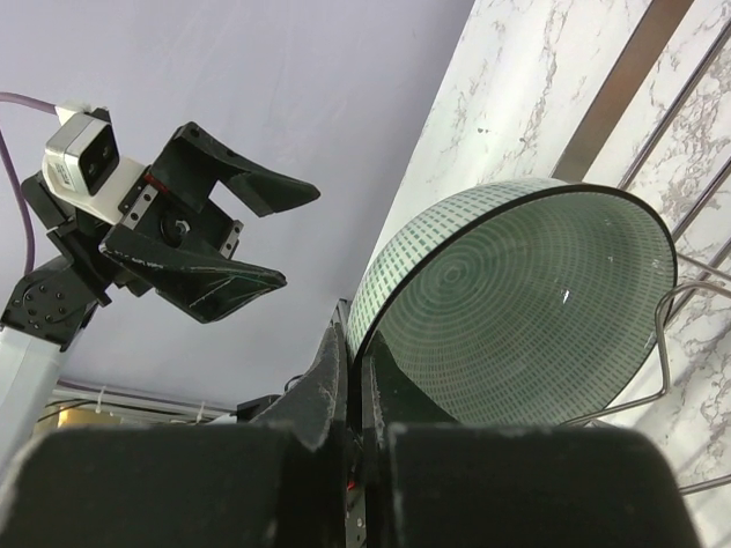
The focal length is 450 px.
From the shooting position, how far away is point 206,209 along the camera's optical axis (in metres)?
0.391

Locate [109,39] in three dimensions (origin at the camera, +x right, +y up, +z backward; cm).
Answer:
(-33.0, 30.1, -57.7)

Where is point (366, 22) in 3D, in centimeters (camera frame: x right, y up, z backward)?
(0.1, 34.7, -62.2)

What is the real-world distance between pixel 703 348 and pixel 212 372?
2.591 feet

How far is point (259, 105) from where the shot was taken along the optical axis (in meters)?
0.647

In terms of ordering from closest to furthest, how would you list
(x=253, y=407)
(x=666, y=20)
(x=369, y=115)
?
(x=666, y=20), (x=253, y=407), (x=369, y=115)

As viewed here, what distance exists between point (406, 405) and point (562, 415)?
0.379ft

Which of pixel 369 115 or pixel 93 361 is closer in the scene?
pixel 369 115

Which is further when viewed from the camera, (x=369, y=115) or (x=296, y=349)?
(x=296, y=349)

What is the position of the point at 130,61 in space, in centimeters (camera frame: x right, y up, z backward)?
(-31.1, 28.0, -59.2)

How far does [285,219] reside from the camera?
2.401 feet

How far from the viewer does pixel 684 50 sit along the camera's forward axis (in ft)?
0.873

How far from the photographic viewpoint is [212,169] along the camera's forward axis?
1.260ft

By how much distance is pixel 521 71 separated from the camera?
1.413ft

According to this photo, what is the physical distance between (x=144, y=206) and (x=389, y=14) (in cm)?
46.2

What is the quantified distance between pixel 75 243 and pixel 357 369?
15.32 inches

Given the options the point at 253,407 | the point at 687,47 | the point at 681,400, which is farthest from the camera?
the point at 253,407

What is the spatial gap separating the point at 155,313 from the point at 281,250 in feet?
0.800

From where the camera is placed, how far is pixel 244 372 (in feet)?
2.820

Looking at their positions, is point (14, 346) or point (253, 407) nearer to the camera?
point (14, 346)

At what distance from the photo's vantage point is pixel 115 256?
0.302m

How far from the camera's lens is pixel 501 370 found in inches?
7.16

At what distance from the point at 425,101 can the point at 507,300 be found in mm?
576
